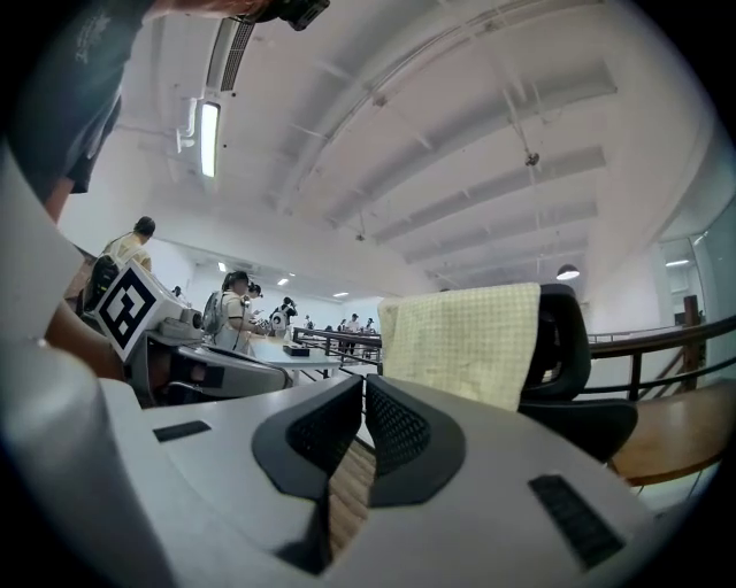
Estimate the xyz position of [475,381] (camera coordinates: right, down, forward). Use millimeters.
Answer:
(94, 79, 127)

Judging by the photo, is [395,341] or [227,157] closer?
[395,341]

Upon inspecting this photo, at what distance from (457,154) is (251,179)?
11.484ft

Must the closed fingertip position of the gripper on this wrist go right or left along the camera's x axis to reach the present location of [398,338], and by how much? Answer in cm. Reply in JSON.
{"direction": "right", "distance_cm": 4.7}

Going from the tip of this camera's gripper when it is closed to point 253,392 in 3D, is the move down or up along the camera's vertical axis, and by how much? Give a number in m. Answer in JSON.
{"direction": "down", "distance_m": 0.034}

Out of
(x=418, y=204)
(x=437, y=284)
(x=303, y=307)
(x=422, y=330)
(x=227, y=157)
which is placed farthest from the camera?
(x=437, y=284)

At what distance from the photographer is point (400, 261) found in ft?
17.54

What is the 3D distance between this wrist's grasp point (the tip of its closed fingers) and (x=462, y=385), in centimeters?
10.2

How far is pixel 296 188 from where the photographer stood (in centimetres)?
276.1

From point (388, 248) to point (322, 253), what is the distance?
1.96m

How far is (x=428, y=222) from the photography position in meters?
3.56

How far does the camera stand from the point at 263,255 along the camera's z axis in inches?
132.25

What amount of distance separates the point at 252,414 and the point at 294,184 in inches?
137.32

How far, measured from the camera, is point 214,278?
3.61 meters

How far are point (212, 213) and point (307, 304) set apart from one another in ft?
10.98

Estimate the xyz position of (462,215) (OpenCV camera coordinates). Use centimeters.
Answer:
(202.6, -161.1, 327.4)

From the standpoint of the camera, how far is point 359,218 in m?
3.75

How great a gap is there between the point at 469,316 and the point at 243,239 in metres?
4.10

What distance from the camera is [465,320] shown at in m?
0.15

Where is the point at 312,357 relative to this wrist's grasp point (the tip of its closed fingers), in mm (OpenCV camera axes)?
(-576, 652, 1613)

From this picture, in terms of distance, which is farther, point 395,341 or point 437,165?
point 437,165

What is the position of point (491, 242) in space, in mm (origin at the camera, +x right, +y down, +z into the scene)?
(3021, -1171, 3652)

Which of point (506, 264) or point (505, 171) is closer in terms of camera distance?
point (505, 171)

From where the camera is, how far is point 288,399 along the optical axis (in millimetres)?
65

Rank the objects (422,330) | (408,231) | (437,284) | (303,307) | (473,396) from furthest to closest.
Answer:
1. (437,284)
2. (303,307)
3. (408,231)
4. (422,330)
5. (473,396)

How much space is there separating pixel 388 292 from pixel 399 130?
3976mm

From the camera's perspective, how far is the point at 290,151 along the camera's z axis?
2.09m
